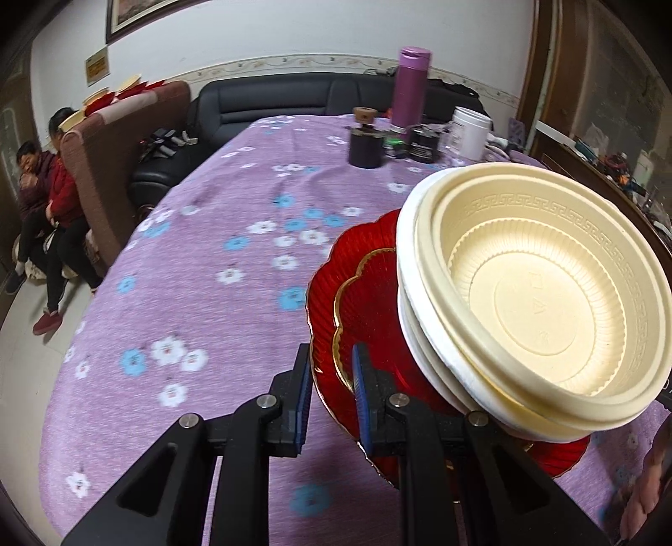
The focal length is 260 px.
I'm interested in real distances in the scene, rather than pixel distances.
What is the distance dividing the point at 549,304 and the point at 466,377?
0.125 m

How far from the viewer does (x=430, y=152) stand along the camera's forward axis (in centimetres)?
39.3

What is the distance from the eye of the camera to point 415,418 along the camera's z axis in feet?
0.216

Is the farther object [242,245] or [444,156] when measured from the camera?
[444,156]

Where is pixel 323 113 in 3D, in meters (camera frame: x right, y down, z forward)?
(-0.065, -0.928, 1.197)

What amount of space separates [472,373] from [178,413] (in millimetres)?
162

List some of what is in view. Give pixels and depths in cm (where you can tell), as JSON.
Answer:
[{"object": "purple floral tablecloth", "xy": [219, 261], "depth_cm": 21.5}, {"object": "black sofa", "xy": [294, 101], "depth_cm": 115.3}, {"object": "red scalloped plates", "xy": [370, 319]}, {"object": "nested cream bowls", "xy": [542, 303], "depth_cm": 13.5}]

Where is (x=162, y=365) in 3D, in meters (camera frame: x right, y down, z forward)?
(-0.122, 0.058, 0.146)

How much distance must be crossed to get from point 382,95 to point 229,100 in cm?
87.5

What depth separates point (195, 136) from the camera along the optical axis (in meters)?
1.188

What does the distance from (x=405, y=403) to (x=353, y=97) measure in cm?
150.9

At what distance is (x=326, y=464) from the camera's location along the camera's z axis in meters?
0.117

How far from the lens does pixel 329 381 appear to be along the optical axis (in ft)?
0.346

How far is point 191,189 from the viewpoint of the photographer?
0.287 m

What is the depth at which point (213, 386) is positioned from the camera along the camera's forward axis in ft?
0.470

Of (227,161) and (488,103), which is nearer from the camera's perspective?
(227,161)

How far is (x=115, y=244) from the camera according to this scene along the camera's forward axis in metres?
0.950
